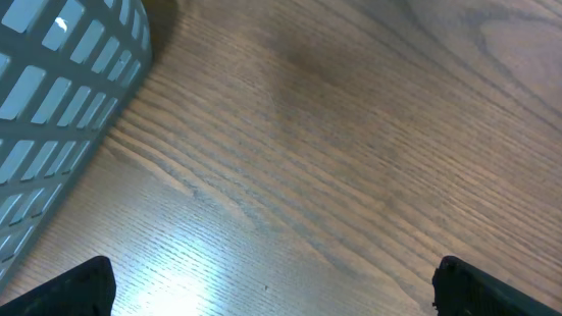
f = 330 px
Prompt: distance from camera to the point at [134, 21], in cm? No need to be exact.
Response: Approx. 21 centimetres.

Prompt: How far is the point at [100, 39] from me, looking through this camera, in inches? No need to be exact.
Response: Approx. 7 inches.

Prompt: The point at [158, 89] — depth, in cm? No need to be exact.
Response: Approx. 29 centimetres.

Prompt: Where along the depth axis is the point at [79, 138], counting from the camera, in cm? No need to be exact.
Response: Approx. 23 centimetres.

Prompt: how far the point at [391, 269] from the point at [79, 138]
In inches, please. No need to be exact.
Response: Approx. 11 inches.

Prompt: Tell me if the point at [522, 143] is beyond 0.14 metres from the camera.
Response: Yes.

